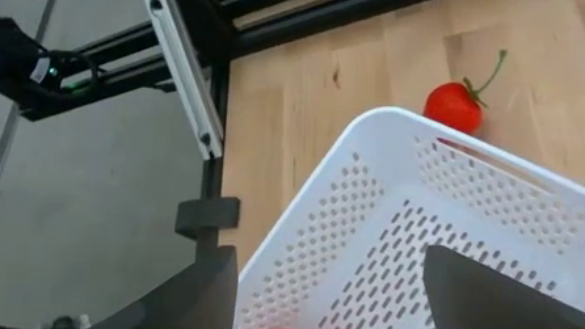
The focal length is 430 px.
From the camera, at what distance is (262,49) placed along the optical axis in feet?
1.369

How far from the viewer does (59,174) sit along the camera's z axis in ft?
5.901

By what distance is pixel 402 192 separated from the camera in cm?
29.4

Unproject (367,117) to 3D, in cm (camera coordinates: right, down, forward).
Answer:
(4.1, -2.5, 23.4)

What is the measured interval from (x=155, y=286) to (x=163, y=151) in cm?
50.9

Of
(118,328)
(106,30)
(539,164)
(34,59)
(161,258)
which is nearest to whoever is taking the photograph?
(118,328)

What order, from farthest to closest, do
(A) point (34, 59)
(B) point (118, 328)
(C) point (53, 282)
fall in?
1. (C) point (53, 282)
2. (A) point (34, 59)
3. (B) point (118, 328)

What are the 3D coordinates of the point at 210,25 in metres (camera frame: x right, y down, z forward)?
(-0.074, -0.126, 0.395)

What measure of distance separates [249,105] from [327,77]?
7.5 cm

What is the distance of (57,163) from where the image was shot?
1.842 meters

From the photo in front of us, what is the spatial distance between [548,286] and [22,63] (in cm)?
53.5

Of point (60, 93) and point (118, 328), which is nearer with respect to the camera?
point (118, 328)

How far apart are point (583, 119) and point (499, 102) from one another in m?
0.052

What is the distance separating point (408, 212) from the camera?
11.43 inches

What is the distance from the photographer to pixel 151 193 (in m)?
1.540

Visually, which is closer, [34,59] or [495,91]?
[495,91]

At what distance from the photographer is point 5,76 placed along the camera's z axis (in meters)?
0.469

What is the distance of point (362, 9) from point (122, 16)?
2103 mm

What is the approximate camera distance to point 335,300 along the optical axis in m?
0.282

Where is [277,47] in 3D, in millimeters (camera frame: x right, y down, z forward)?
(-14, -111, 412)

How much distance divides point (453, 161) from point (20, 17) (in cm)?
311.1

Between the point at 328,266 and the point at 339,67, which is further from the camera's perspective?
the point at 339,67

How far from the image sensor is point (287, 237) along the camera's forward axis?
0.238 meters
